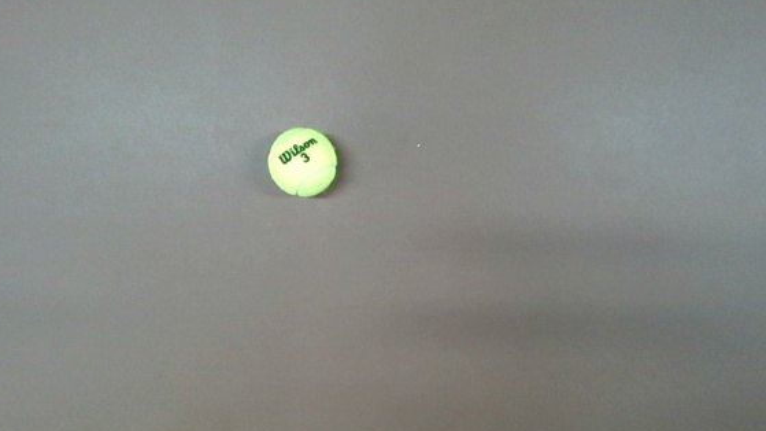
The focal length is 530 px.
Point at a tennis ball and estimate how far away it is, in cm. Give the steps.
Pixel: (300, 154)
Edges: (302, 128), (302, 196)
Apparent size = 196 - 128 = 68 px
Physical size: about 6.7 cm
Distance = focal length * physical size / apparent size = 530 * 6.7 / 68 = 52.2 cm
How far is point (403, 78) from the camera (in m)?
0.557
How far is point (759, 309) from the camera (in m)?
0.611
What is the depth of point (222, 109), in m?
0.560
